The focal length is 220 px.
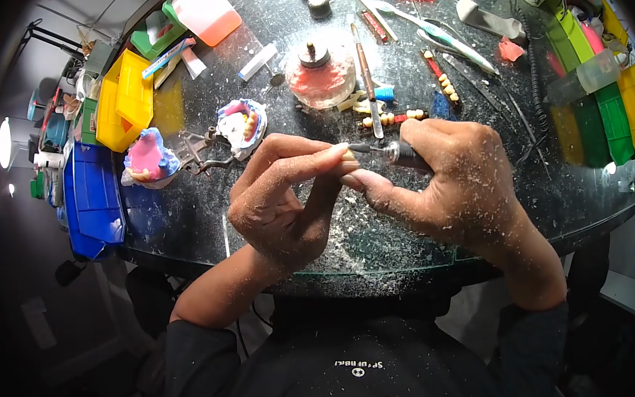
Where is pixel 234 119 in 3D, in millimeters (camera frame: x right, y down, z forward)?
(-101, -95, 246)

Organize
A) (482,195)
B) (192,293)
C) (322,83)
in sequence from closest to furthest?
(482,195)
(322,83)
(192,293)

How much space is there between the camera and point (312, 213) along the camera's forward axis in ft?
0.49

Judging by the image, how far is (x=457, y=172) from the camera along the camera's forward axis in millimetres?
110

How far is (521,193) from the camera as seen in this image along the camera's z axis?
196 mm

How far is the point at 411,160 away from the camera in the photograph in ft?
0.44

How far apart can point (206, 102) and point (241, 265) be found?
0.767 ft

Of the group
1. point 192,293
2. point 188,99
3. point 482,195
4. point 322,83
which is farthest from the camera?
point 188,99

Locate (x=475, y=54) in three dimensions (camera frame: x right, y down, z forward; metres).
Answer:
(0.192, -0.175, 0.178)

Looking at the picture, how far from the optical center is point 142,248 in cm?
31.8

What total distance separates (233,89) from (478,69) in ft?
1.10

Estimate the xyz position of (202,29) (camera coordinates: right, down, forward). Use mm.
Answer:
(-173, -244, 225)

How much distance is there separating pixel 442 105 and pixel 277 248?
0.23 m

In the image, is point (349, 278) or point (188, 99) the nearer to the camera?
point (349, 278)

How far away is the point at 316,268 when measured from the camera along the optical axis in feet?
0.83

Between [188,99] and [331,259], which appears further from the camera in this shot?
[188,99]

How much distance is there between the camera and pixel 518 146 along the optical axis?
0.19 metres

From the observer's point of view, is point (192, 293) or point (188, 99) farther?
point (188, 99)

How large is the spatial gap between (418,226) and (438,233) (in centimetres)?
1.5

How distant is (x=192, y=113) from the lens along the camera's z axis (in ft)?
0.91

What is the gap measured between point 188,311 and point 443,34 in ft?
1.55

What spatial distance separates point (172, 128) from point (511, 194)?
420 mm

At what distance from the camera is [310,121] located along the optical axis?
0.24 m
